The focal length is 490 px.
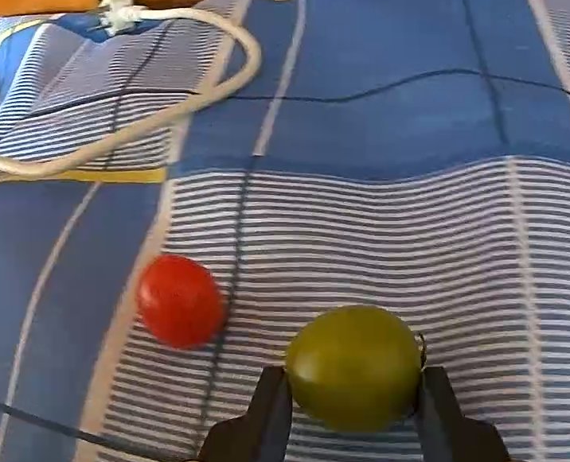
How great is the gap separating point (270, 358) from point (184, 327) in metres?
0.027

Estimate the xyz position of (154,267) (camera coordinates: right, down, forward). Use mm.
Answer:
(-39, 11, 142)

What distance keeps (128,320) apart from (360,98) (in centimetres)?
12.8

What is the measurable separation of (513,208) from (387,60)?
0.332 ft

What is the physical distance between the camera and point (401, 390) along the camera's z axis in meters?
0.108

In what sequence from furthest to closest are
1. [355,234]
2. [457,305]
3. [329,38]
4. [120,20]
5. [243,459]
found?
[120,20]
[329,38]
[355,234]
[457,305]
[243,459]

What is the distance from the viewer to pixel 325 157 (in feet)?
0.603

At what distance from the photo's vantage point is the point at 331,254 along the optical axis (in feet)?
0.517

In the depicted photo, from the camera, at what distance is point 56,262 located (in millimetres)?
186

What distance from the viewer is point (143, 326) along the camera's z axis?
0.528 ft

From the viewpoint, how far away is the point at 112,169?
0.688ft

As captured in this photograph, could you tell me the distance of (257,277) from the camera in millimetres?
159

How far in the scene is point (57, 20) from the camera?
0.320m

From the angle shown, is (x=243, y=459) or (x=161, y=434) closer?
(x=243, y=459)

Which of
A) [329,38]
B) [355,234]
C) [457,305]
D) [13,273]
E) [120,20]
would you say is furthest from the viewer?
[120,20]

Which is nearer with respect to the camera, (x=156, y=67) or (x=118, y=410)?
(x=118, y=410)

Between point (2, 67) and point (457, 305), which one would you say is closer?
point (457, 305)

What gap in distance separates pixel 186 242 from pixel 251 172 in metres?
0.036

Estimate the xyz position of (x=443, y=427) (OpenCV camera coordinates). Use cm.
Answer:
(3.1, 4.0, 8.9)

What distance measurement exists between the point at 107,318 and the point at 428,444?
0.118 metres

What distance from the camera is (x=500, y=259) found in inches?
5.47

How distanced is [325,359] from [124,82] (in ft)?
0.626

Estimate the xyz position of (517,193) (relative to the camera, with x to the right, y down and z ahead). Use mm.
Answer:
(76, -13, 148)
